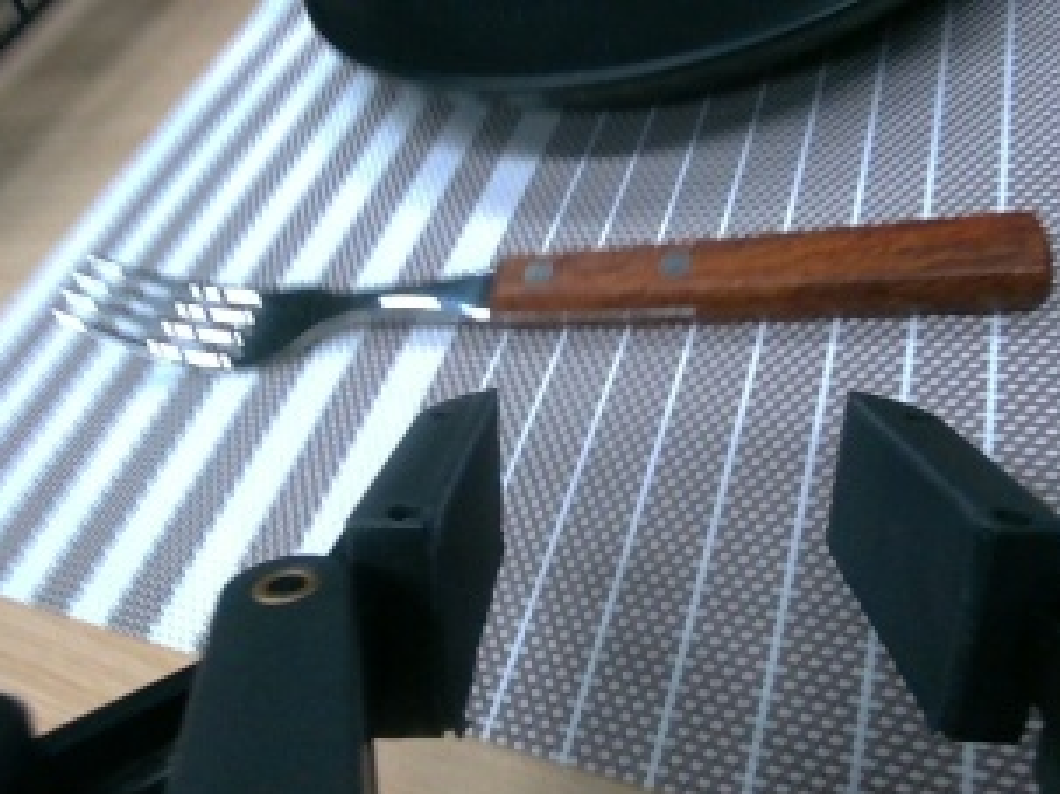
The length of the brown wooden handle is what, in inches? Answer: Approximately 3.8 in.
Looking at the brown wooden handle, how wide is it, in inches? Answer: Approximately 0.6 in.
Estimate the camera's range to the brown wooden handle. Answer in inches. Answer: Approximately 4.9 in.
